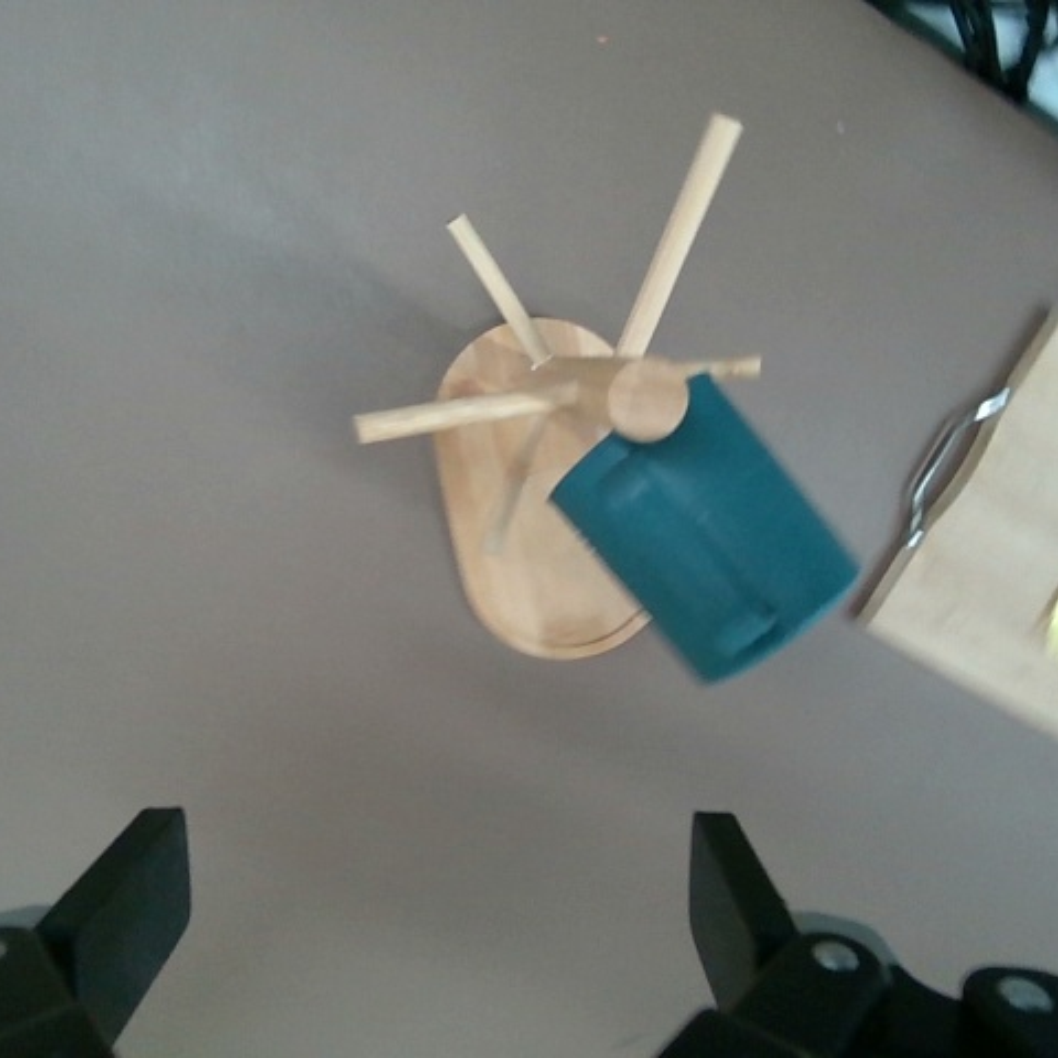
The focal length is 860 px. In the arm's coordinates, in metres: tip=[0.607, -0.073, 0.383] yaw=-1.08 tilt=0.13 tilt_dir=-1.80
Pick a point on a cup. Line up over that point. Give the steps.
Cup: at (704, 532)
Where the gripper would land: (417, 533)
Gap right in the picture ~ 0.095 m
Gap up in the picture ~ 0.041 m
Picture right, in the arm's axes = (cos(yaw), sin(yaw)) = (cos(-1.08), sin(-1.08)) = (0.471, -0.882)
Picture up, in the arm's axes = (-sin(yaw), cos(yaw)) = (0.882, 0.471)
Move = gap right * picture right + gap up * picture up = 0.095 * (0.471, -0.882) + 0.041 * (0.882, 0.471) = (0.081, -0.064) m
Goal = tip + move = (0.607, -0.073) + (0.081, -0.064) = (0.688, -0.137) m
Length of the move = sqrt(0.081**2 + (-0.064)**2) = 0.103 m
Lined up already (within 0.02 m)? 0.103 >= 0.02, so no
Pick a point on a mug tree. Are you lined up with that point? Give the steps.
Mug tree: at (527, 397)
Where the gripper would land: (417, 533)
Gap right in the picture ~ 0.037 m
Gap up in the picture ~ 0.087 m
Picture right, in the arm's axes = (cos(yaw), sin(yaw)) = (cos(-1.08), sin(-1.08)) = (0.471, -0.882)
Picture up, in the arm's axes = (-sin(yaw), cos(yaw)) = (0.882, 0.471)
Move = gap right * picture right + gap up * picture up = 0.037 * (0.471, -0.882) + 0.087 * (0.882, 0.471) = (0.094, 0.008) m
Goal = tip + move = (0.607, -0.073) + (0.094, 0.008) = (0.701, -0.065) m
Length of the move = sqrt(0.094**2 + 0.008**2) = 0.094 m
Lined up (within 0.02 m)? 0.094 >= 0.02, so no
